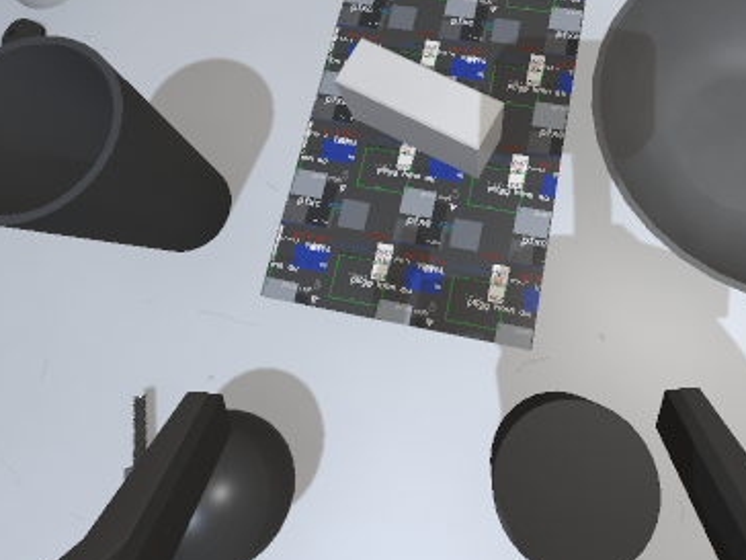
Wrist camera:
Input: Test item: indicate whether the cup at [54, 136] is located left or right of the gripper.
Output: Left
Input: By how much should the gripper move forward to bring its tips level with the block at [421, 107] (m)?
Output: 0.133 m
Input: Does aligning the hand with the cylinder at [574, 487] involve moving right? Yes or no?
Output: Yes
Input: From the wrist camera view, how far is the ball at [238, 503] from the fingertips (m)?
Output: 0.119 m
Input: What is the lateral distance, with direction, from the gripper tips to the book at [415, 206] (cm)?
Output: Left: 1.3 cm
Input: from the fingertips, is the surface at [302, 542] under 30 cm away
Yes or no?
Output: Yes
